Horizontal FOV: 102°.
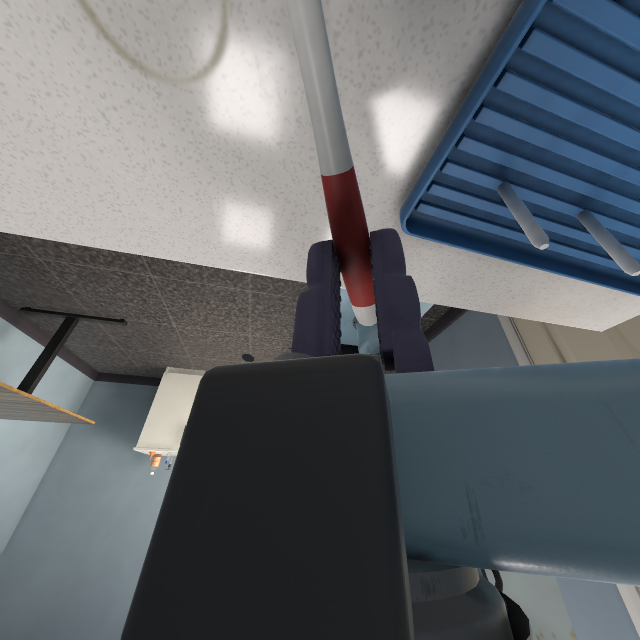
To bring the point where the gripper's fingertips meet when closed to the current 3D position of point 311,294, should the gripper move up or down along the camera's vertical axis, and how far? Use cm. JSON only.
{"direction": "down", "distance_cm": 2.1}

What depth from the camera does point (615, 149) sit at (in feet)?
0.499

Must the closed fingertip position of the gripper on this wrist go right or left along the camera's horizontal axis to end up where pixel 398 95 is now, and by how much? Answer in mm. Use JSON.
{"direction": "right", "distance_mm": 34}

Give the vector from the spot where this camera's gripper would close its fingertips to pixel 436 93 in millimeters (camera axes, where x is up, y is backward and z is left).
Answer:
(89, -20, -53)

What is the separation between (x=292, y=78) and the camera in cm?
13.1

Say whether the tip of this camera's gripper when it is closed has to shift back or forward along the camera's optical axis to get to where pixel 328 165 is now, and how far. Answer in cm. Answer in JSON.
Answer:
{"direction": "back", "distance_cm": 3.6}

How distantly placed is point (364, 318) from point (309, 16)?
11.5cm

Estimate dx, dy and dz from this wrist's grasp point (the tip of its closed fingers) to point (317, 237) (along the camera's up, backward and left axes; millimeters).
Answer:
(39, -99, 10)

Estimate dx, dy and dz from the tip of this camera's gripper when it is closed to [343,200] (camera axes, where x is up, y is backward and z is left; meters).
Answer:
(0.010, 0.028, 0.000)

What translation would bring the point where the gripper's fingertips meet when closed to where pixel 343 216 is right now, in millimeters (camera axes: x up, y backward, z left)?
(7, 24, 0)

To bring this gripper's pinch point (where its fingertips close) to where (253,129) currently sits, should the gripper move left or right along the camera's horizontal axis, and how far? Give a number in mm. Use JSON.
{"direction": "left", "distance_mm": 47}

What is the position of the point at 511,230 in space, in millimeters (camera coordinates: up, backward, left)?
(68, -195, -146)

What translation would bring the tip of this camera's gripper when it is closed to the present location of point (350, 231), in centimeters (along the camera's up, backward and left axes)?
(0.3, 1.9, -0.3)

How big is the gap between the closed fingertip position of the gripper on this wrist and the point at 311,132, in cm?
8.9

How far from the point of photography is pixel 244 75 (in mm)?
131

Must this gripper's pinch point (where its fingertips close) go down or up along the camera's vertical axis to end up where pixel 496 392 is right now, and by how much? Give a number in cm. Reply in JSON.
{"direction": "down", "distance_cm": 4.4}

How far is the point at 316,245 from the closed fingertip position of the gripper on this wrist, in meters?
0.012

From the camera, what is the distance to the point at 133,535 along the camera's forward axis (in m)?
2.328
